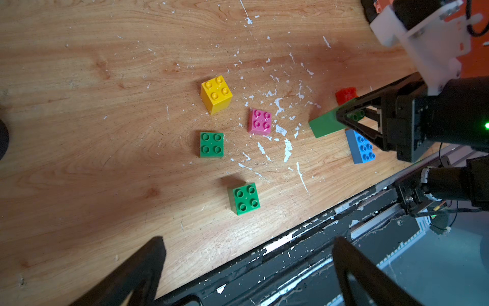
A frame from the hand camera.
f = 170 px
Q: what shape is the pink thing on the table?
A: Roughly a cube, studs on top
Q: I'd like to know the width of the pink cube @ [260, 122]. Tell me briefly.
A: 3.7 cm, roughly.
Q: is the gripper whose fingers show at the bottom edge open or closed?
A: Open
Q: What's the depth to the pink cube @ [260, 122]? Answer in a sentence.
A: The depth is 26.2 cm.
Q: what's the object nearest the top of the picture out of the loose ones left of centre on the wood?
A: A yellow toy building brick
Q: Between the pink cube @ [260, 122] and the black rail @ [304, 246], how far is it? Answer in a sentence.
A: That's roughly 19.6 cm.
